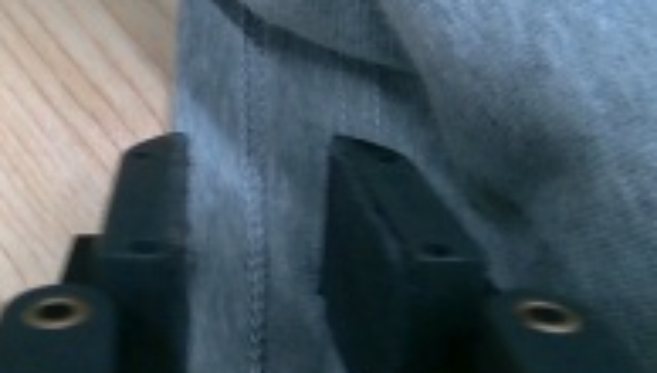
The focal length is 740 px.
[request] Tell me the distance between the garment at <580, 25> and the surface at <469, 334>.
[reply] Approximately 1.5 inches
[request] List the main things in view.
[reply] Gripper fingers, blue-grey fabric, wooden surface
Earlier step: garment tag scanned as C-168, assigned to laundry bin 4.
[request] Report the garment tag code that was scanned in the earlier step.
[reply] The scanned garment tag code was C-168.
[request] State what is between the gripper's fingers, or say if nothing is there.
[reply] Blue-grey fabric with a stitched seam
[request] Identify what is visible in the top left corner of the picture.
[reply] It is a light-coloured wooden surface with visible grain.
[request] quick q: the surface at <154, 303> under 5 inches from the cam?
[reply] Yes
